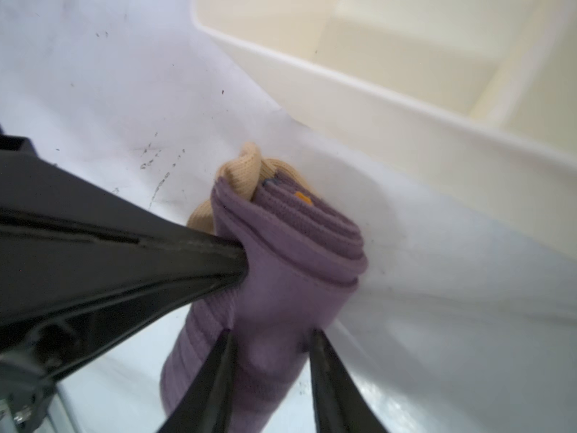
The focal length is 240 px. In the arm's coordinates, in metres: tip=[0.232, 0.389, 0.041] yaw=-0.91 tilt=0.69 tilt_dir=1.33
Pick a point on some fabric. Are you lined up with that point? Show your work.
Fabric: pixel (302, 242)
Spot straight below the gripper: (268, 344)
Error right in the image ≈ 0.017 m
Error up in the image ≈ 0.038 m
Image right, in the arm's axes = (cos(yaw), sin(yaw)) = (cos(-0.91), sin(-0.91)) = (0.614, -0.790)
Image up, in the arm's axes = (-sin(yaw), cos(yaw)) = (0.790, 0.614)
Move = error right × image right + error up × image up = 0.017 × (0.614, -0.790) + 0.038 × (0.790, 0.614) = (0.040, 0.010) m
Goal = tip + move = (0.232, 0.389) + (0.040, 0.010) = (0.272, 0.399) m
Distance to move = √(0.040² + 0.010²) = 0.041 m
Lined up (within 0.02 m)? 0.041 ≥ 0.02, so no
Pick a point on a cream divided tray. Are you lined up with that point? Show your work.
Cream divided tray: pixel (477, 92)
Spot straight below the gripper: (268, 344)
Error right in the image ≈ 0.074 m
Error up in the image ≈ 0.088 m
Image right, in the arm's axes = (cos(yaw), sin(yaw)) = (cos(-0.91), sin(-0.91)) = (0.614, -0.790)
Image up, in the arm's axes = (-sin(yaw), cos(yaw)) = (0.790, 0.614)
Move = error right × image right + error up × image up = 0.074 × (0.614, -0.790) + 0.088 × (0.790, 0.614) = (0.115, -0.004) m
Goal = tip + move = (0.232, 0.389) + (0.115, -0.004) = (0.347, 0.385) m
Distance to move = √(0.115² + (-0.004)²) = 0.115 m
Lined up (within 0.02 m)? 0.115 ≥ 0.02, so no
